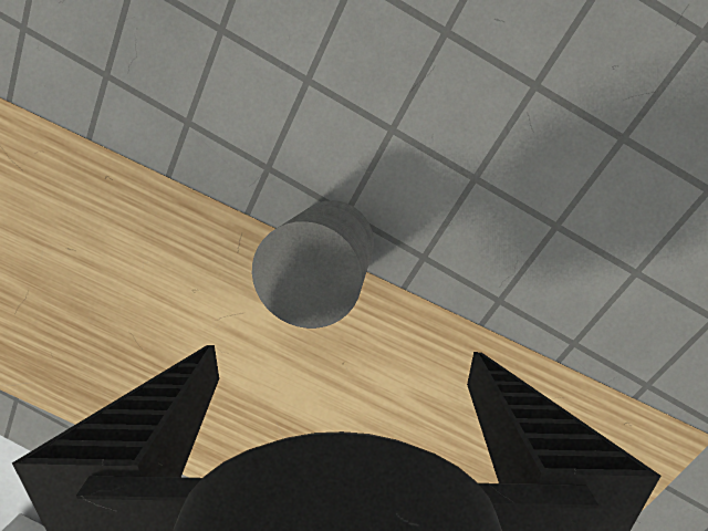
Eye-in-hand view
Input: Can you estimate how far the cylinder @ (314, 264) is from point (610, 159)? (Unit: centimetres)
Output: approx. 16.1 centimetres
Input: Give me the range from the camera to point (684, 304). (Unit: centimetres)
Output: approx. 21.2 centimetres
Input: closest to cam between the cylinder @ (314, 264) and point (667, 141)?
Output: the cylinder @ (314, 264)
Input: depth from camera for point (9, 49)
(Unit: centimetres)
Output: approx. 21.8 centimetres
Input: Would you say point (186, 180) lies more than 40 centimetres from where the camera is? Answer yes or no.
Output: no
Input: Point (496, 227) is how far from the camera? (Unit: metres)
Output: approx. 0.213 metres
